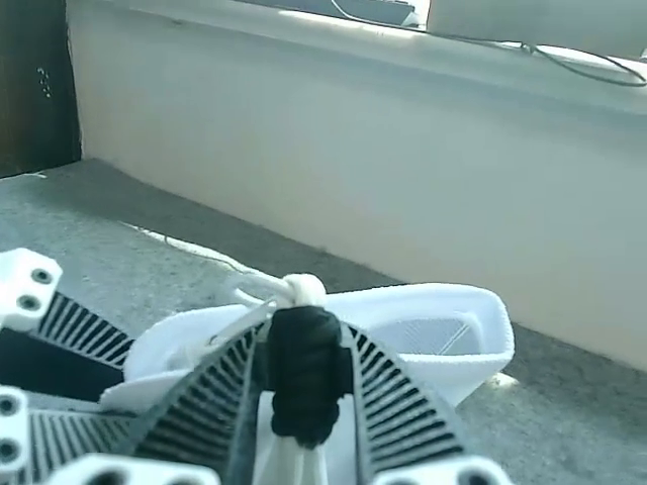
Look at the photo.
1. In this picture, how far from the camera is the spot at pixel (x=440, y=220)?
~0.492 m
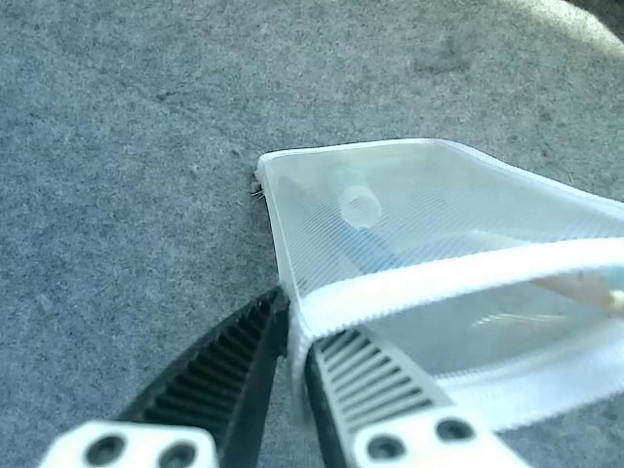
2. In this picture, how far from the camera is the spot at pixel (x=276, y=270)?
~0.272 m
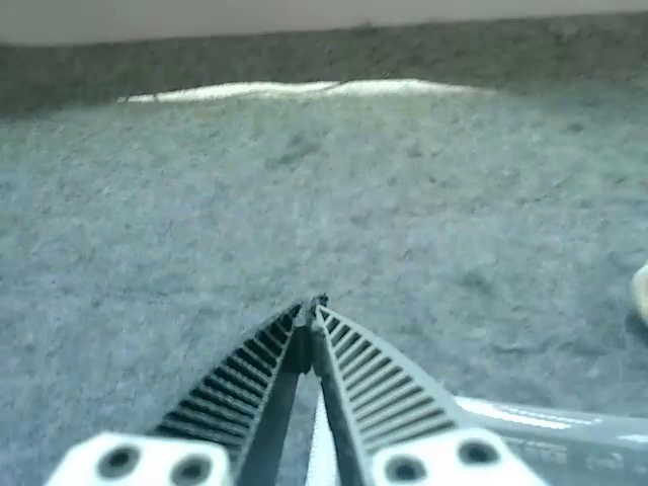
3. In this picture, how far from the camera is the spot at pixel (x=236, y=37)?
~0.424 m
